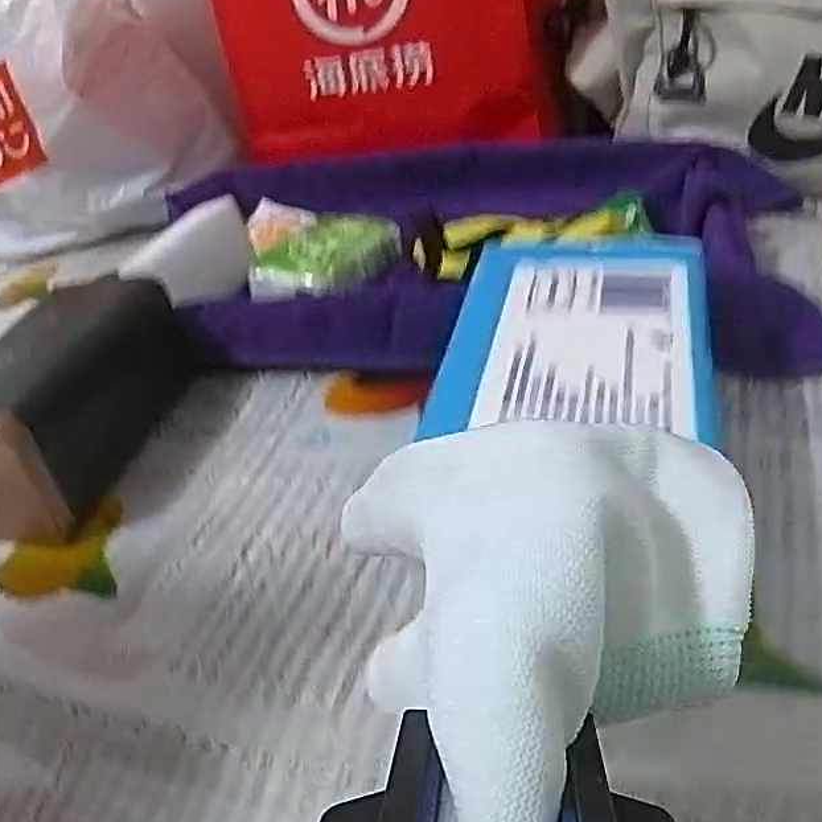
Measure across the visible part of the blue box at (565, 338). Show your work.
Actual size: about 8.6 cm
Opposite edges: (452, 335), (710, 342)
Apparent size = sqrt((710 - 452)^2 + (342 - 335)^2) = 258 px
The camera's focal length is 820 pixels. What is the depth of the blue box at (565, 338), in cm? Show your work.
Depth = focal length * actual size / apparent size = 820 * 8.6 / 258 = 27.3 cm
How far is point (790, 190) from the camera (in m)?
0.447
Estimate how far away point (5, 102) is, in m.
0.452
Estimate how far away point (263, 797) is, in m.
0.216
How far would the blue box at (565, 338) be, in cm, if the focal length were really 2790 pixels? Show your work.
Depth = focal length * actual size / apparent size = 2790 * 8.6 / 258 = 93.0 cm
